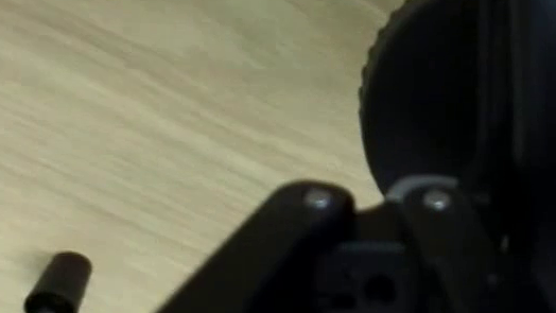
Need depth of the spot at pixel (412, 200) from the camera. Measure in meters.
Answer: Approx. 0.126 meters.
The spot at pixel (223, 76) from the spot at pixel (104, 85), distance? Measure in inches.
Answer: Approx. 1.6 inches.
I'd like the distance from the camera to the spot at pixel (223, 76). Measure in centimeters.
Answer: Approx. 26.6 centimeters.
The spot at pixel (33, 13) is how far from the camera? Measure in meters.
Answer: Approx. 0.259 meters.
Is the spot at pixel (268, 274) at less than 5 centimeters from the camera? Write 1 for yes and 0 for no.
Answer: 0
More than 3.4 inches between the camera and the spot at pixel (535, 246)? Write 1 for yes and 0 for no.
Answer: 1
